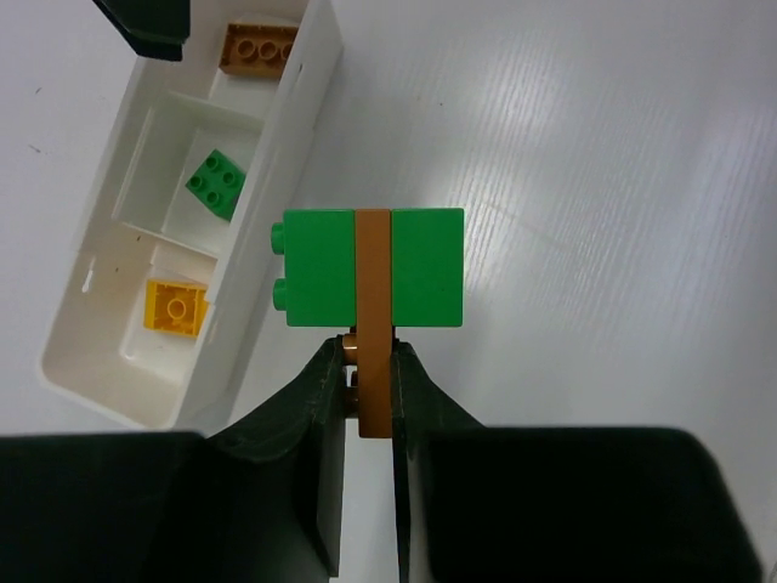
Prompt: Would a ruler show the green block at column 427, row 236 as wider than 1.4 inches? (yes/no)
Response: no

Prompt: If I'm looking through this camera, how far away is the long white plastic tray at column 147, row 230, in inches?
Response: 11.4 inches, roughly.

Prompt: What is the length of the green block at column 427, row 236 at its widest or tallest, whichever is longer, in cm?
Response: I make the green block at column 427, row 236 about 3.0 centimetres.

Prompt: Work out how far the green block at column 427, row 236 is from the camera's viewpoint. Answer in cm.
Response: Close to 12.2 centimetres.

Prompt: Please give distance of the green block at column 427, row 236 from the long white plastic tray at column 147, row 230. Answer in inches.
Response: Just about 9.2 inches.

